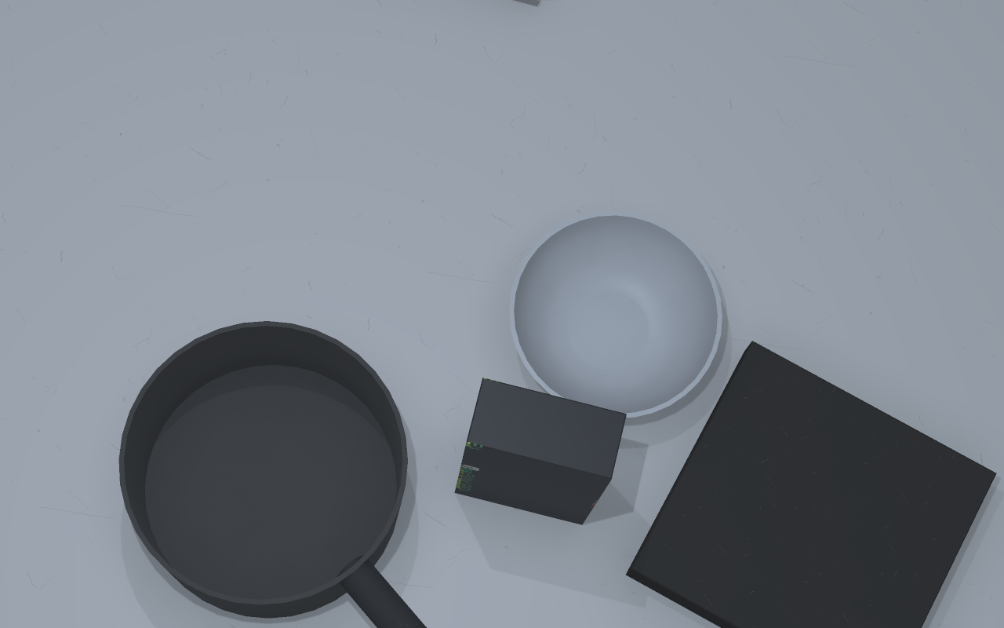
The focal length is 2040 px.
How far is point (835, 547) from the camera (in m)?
1.278
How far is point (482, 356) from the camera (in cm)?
132.7
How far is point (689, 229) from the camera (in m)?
1.358
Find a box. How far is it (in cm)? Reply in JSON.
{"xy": [539, 451], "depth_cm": 114.4}
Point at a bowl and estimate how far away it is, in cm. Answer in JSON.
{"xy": [616, 312], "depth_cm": 133.6}
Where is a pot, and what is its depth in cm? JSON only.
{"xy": [268, 472], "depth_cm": 129.5}
